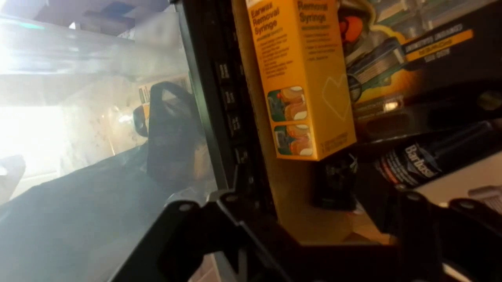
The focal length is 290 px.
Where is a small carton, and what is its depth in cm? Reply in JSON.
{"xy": [295, 28], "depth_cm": 18.1}
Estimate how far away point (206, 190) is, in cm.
34.7
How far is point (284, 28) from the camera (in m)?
0.186
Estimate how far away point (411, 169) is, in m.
0.197
